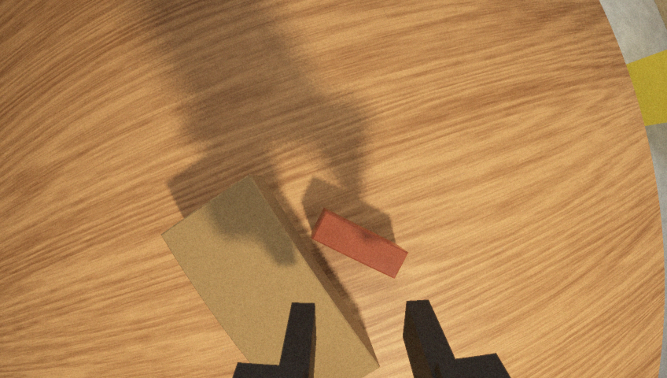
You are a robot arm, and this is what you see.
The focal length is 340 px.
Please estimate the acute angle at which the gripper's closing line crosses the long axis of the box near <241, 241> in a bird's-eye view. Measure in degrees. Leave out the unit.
58
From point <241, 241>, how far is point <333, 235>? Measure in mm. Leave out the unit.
47
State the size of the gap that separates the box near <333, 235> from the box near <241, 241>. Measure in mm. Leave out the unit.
7
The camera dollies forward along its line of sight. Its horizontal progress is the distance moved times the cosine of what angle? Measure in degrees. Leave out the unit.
86
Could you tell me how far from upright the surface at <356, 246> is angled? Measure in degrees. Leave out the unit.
90
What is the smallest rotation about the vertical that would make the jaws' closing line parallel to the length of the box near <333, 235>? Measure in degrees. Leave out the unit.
27
